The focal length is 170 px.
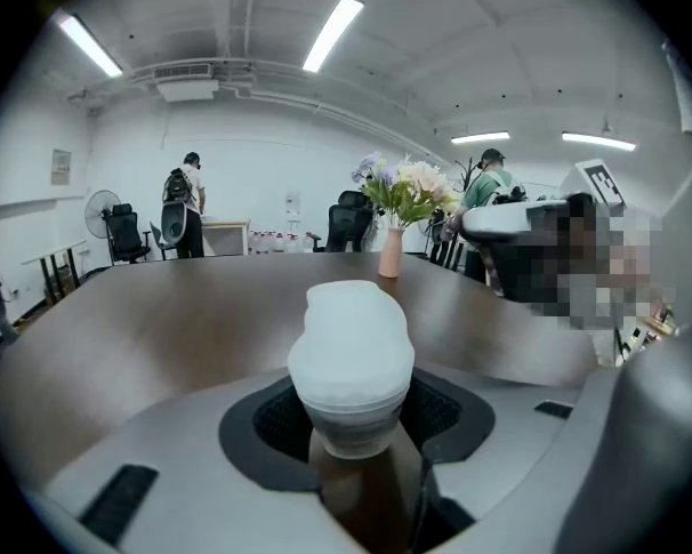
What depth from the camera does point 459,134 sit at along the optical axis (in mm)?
3076

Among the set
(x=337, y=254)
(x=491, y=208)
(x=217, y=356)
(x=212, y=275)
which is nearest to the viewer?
(x=491, y=208)

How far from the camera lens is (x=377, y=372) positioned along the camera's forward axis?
0.07 m

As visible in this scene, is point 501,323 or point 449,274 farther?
point 449,274

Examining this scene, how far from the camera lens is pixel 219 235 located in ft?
8.10

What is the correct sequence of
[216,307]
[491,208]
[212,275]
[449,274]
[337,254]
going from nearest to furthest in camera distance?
[491,208]
[216,307]
[212,275]
[449,274]
[337,254]

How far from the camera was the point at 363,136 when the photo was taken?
2.97 m

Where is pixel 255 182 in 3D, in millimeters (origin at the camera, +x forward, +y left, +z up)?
(2470, 1501, 1558)

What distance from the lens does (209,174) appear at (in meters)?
2.09

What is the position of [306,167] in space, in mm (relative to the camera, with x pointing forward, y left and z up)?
(2745, 711, 1948)

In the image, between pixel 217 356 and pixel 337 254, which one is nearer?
pixel 217 356

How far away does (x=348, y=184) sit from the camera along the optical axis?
3211 millimetres

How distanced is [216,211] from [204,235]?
0.43m

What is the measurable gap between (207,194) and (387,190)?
10.265ft

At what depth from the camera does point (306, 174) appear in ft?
9.15

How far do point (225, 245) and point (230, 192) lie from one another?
2.837 ft

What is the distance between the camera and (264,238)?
2529 mm

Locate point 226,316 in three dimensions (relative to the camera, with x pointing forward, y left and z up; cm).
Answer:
(22.6, 17.8, -5.9)

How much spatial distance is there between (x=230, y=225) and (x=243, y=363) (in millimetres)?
2273

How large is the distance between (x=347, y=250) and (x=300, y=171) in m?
2.00

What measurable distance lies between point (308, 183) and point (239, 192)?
3.938 feet

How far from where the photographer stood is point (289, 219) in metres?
2.89

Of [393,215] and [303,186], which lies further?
[303,186]
